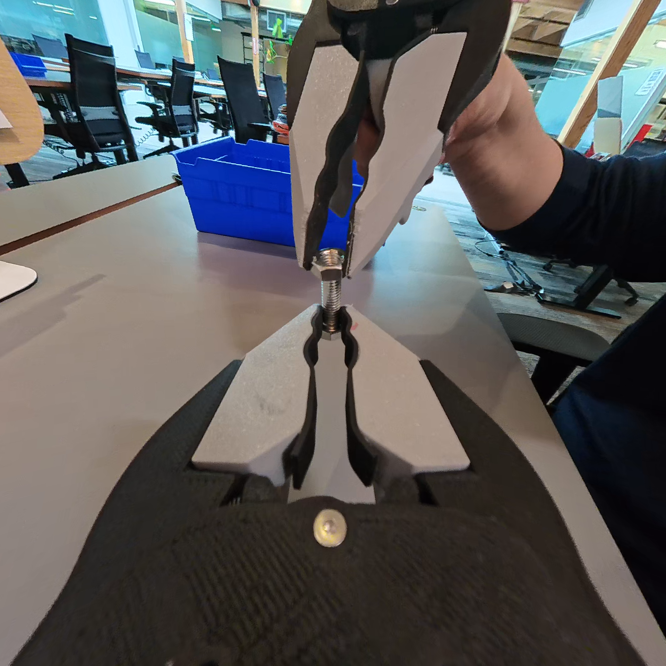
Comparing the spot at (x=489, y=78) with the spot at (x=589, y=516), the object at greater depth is the spot at (x=589, y=516).
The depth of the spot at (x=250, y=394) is 8.2 cm.
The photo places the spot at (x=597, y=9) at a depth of 437.7 cm.
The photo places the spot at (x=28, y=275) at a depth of 28.5 cm.
